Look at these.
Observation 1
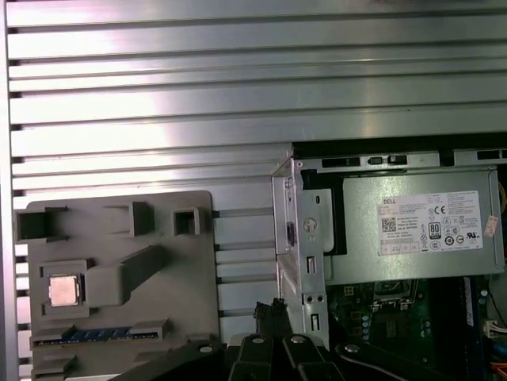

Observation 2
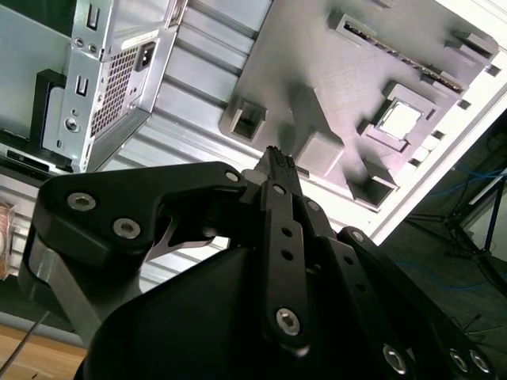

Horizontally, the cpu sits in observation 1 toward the left.
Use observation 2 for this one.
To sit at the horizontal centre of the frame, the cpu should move left.
